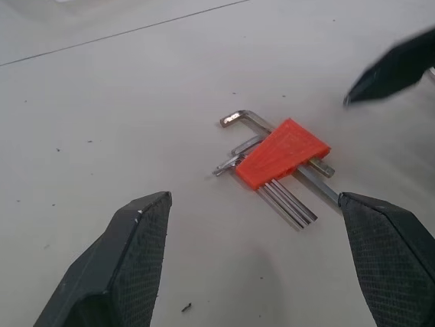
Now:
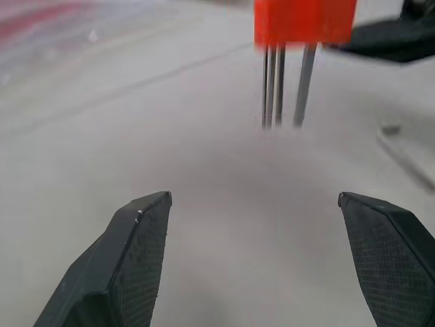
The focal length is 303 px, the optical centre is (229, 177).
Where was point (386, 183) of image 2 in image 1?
[426, 119]
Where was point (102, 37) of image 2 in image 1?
out of view
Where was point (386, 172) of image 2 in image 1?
[428, 110]
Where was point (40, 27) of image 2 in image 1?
out of view
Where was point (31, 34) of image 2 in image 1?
out of view
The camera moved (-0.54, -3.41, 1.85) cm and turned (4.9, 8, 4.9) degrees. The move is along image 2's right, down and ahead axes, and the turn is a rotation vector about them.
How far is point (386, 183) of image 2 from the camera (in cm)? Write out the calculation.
Match in image 1: (426, 119)
Lens distortion: small
Corrected for the turn = (426, 119) rotated by (-4.9, -8, -4.9) degrees = (364, 135)
Shift in y = 135 - 183 = -48 px
Pixels from centre = 135 - 177 = -42 px
Depth = (focal length * move down - pixels from centre * move ahead) / shift = (303 * (-3.41) - (-42) * 1.85) / (-48) = (-1033.23 - (-77.7)) / (-48) = -955.53 / (-48) = 19.9 cm
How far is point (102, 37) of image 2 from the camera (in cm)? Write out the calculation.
Match in image 1: out of view, so can't triangulate
Estimated depth ≈ 33.0 cm
